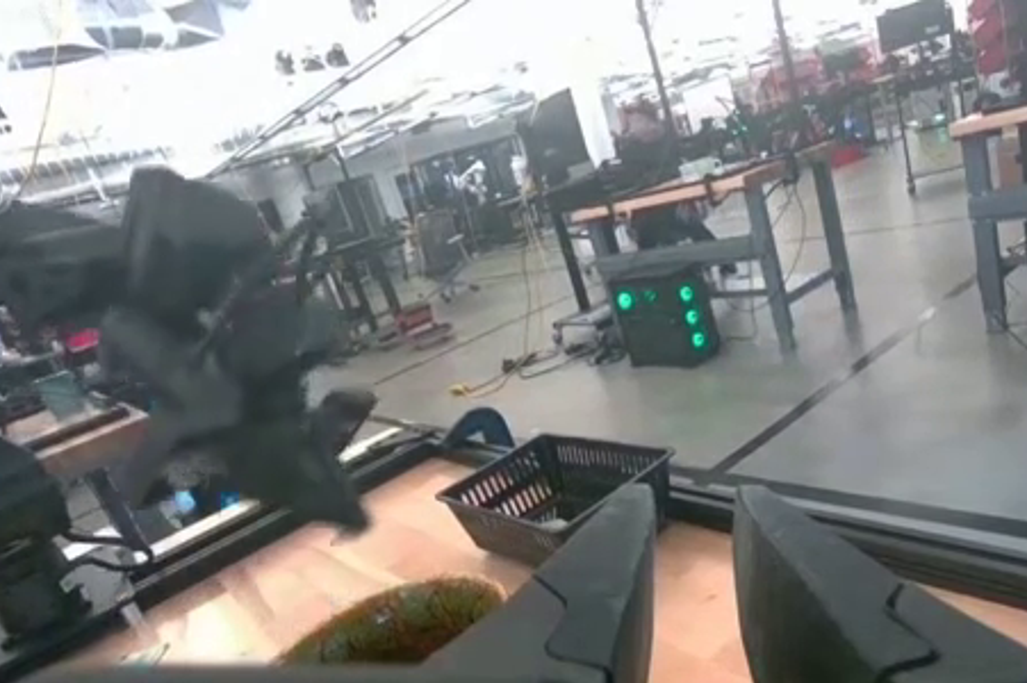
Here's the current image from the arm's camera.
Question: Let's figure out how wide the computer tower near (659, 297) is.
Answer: 1.7 ft wide.

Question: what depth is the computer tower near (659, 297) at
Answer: Its depth is about 12.6 ft.

